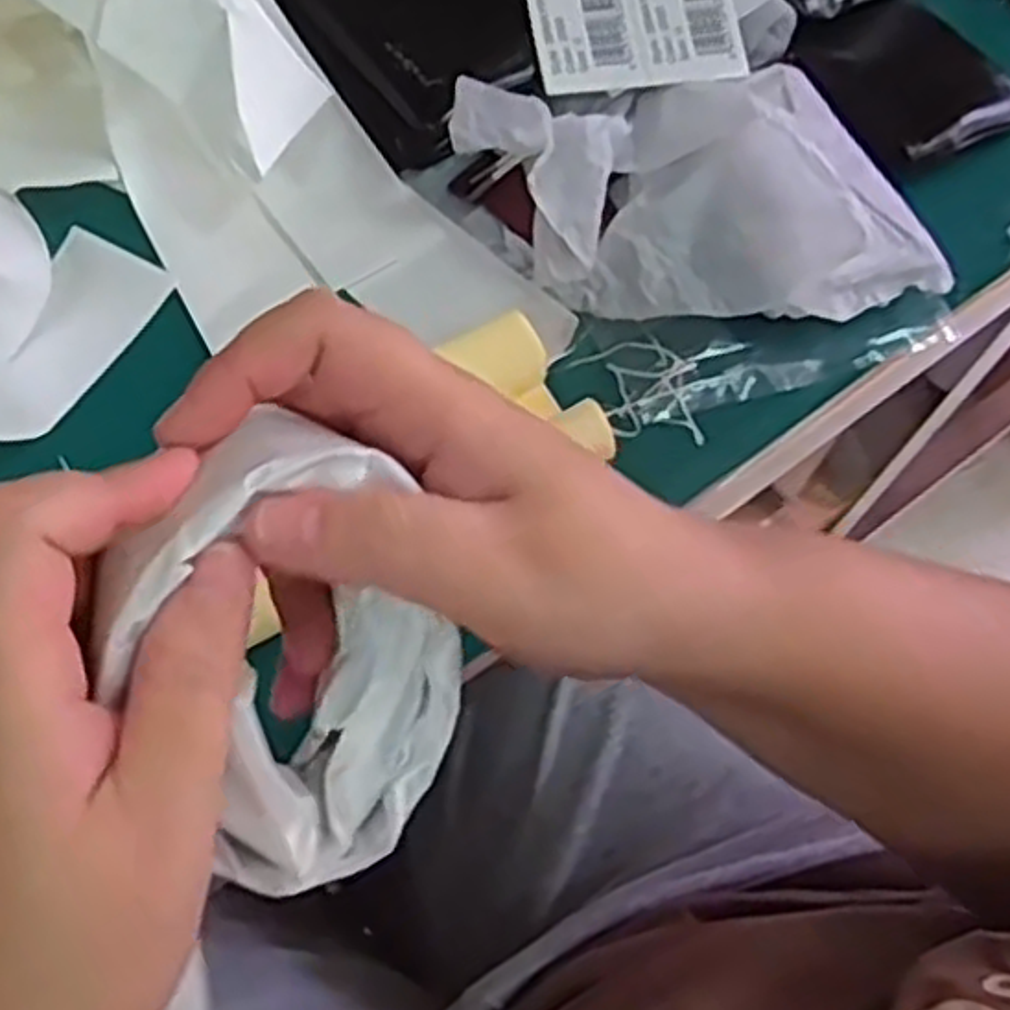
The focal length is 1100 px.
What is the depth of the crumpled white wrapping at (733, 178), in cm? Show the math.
Edge pixels: (457, 89), (949, 289)
Real span: about 22.4 cm
Span in the image = sqrt((949 - 457)^2 + (289 - 89)^2) = 531 px
Distance = focal length * real span / span in the image = 1100 * 22.4 / 531 = 46.4 cm
